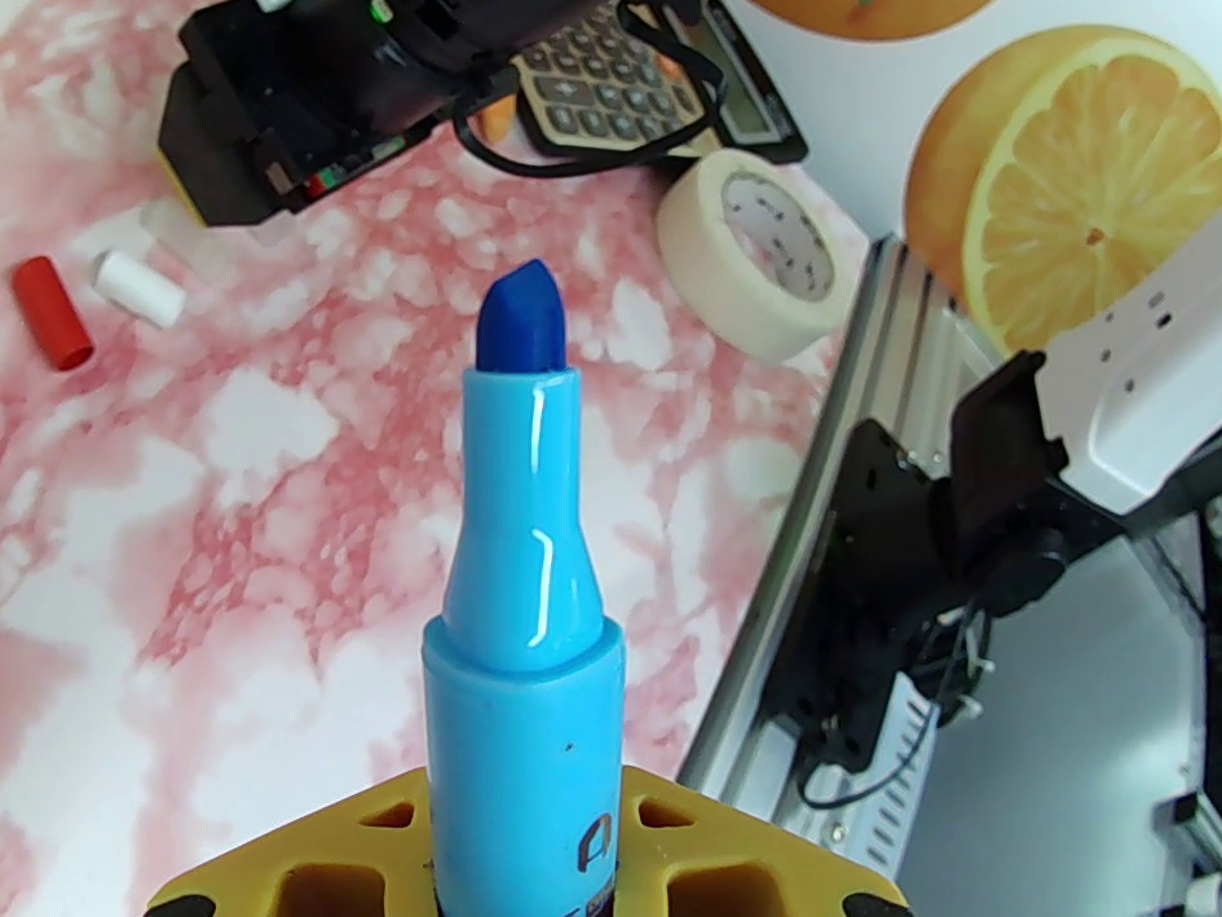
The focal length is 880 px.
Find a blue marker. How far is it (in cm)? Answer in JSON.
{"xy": [526, 662], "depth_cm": 5.5}
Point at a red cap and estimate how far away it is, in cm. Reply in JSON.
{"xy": [49, 313], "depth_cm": 25.2}
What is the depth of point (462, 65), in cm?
22.2
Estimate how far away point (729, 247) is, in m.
0.422
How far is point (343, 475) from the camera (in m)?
0.297
